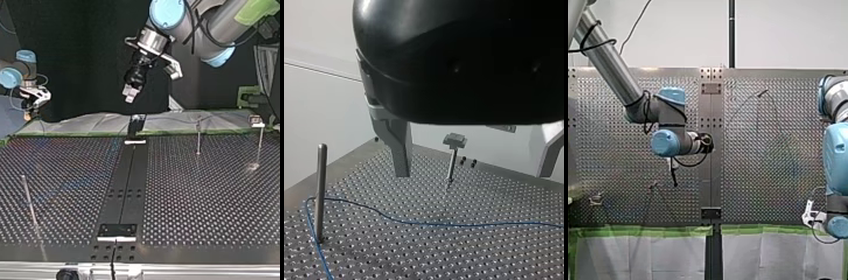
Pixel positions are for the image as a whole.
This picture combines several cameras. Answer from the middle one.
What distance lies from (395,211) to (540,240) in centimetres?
26.7

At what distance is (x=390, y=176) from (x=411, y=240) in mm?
224

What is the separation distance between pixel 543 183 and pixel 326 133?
106.5 centimetres

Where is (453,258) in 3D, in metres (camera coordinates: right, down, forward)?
(0.046, 0.185, 0.547)

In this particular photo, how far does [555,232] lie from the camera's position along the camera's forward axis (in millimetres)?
655

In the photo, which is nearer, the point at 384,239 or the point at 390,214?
the point at 384,239

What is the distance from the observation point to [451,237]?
1.956 feet

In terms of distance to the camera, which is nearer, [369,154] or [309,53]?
[369,154]

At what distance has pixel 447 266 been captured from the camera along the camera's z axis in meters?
0.529

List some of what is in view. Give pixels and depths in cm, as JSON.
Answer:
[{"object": "flat-headed post", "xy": [455, 142], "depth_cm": 71.9}, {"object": "upright post", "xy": [320, 193], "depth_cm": 51.0}]

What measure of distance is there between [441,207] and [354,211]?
167 millimetres

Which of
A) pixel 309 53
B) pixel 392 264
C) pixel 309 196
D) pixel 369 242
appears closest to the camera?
pixel 392 264

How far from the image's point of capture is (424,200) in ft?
2.302

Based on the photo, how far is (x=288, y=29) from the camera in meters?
1.798

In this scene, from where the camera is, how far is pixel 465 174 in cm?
83.9

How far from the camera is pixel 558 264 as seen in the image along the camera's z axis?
1.860 feet

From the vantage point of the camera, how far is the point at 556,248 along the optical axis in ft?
2.006

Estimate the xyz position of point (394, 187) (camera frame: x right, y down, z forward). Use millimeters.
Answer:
(-61, 97, 732)
